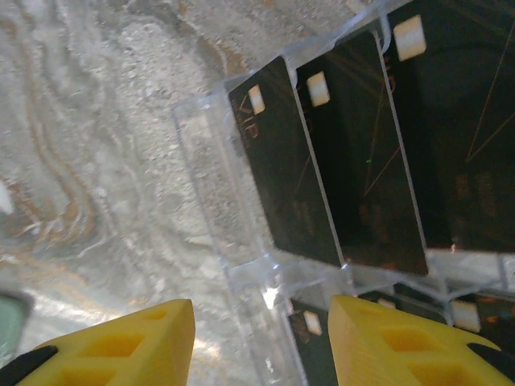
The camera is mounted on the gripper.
With the gripper as reference, the black VIP credit card at column 449, row 56 sits to the right.
For the fingertips to be even with the black VIP credit card at column 449, row 56, the arm must advance 3.4 centimeters.
In its own frame, the gripper should go toward the thin credit card at column 263, row 102 by 0.1 centimeters right and 5.0 centimeters up.
Along where the gripper points, the separation between its tips and the thin credit card at column 263, row 102 is 6.8 centimeters.
